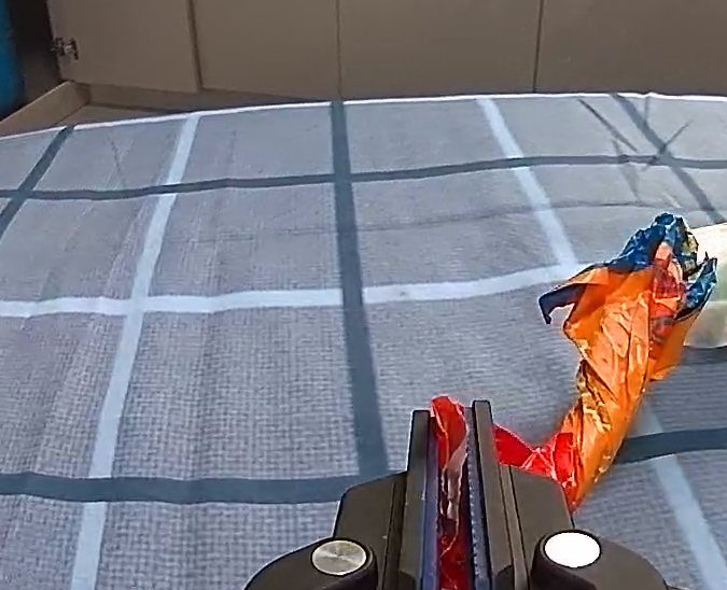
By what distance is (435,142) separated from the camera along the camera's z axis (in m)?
0.413

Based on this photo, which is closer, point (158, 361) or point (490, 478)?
point (490, 478)

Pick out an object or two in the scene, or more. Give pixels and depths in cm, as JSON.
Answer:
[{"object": "blue checked tabletop", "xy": [71, 307], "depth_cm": 30.6}]

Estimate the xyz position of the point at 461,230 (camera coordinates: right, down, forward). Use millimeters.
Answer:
(50, -33, 341)

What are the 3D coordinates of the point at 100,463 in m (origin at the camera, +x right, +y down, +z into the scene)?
(-0.102, 0.065, 0.236)

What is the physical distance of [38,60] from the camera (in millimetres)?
1679

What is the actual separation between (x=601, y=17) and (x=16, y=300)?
1.142m

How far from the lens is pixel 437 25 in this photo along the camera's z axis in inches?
49.16

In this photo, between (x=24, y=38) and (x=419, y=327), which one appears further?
(x=24, y=38)

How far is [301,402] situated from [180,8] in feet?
4.705

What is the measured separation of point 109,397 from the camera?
0.262 m

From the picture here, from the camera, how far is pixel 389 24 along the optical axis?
50.57 inches

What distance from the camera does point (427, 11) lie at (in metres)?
1.237

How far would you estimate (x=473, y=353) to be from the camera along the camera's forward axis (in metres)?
0.274

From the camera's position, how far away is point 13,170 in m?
0.412

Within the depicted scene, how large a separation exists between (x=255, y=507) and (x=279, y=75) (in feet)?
4.505

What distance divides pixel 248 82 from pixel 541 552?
61.15 inches

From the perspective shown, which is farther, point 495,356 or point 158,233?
point 158,233
